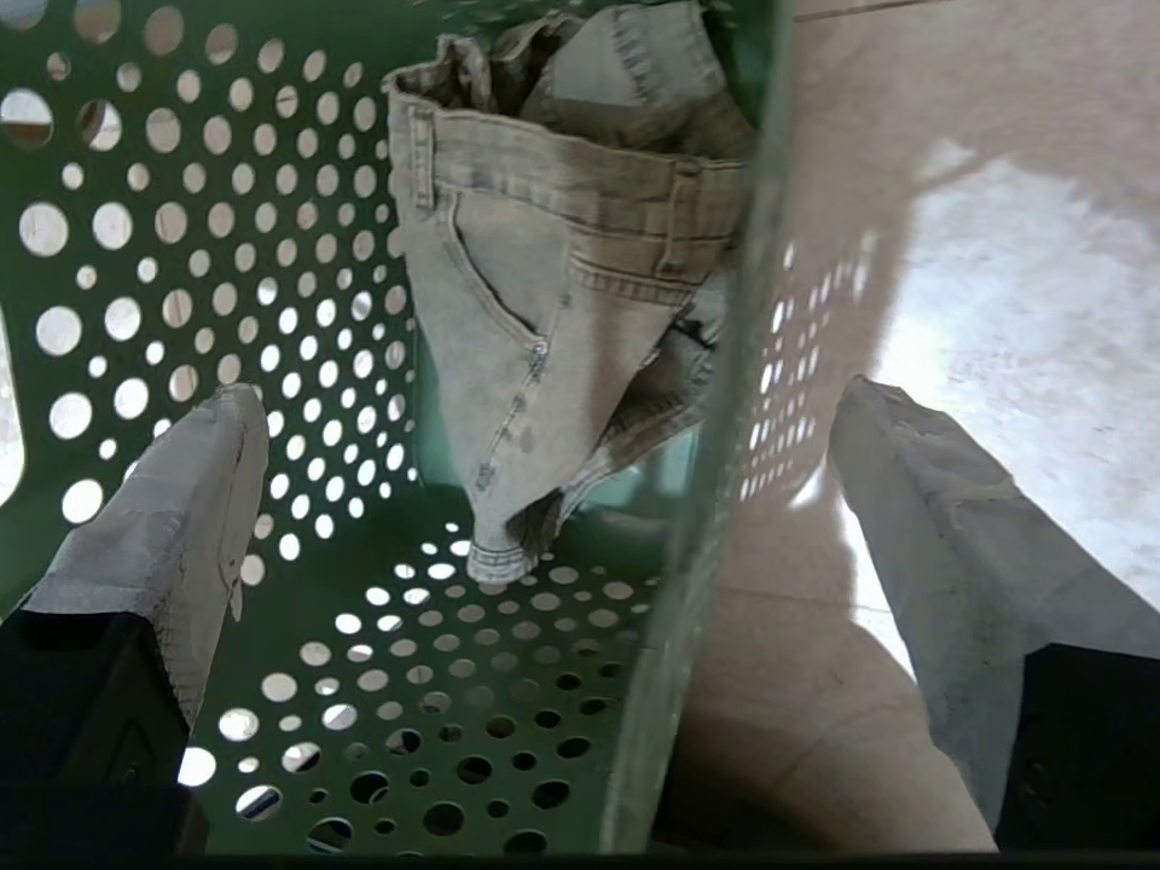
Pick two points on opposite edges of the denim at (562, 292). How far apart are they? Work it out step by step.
True size ≈ 17.6 cm
Opposite edges: (419, 320), (724, 261)
Size in pixels = √((724 - 419)² + (320 - 261)²) = 311 px
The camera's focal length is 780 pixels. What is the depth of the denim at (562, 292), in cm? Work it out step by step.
Depth = focal length · true size / size in pixels = 780 · 17.6 / 311 = 44.1 cm
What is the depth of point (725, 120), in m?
0.400
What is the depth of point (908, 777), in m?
0.502
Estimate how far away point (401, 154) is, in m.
0.389
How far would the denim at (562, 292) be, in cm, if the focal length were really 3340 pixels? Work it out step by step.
Depth = focal length · true size / size in pixels = 3340 · 17.6 / 311 = 189.0 cm
